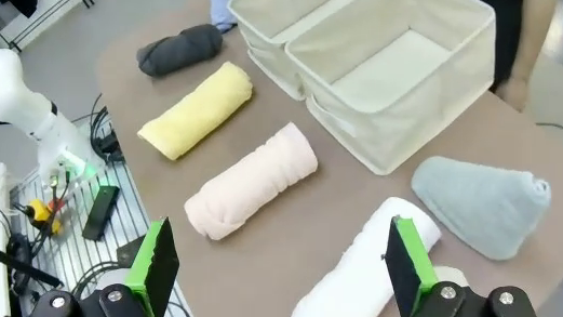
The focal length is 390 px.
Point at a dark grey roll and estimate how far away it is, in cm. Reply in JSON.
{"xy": [181, 48], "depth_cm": 86.9}
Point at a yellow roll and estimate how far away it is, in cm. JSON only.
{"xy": [198, 109], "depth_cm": 71.2}
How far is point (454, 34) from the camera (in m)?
0.627
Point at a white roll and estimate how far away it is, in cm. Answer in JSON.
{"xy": [359, 289], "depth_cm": 41.8}
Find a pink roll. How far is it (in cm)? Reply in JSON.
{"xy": [252, 181], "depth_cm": 56.5}
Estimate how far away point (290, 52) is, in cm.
59.9
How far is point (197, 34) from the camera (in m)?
0.866
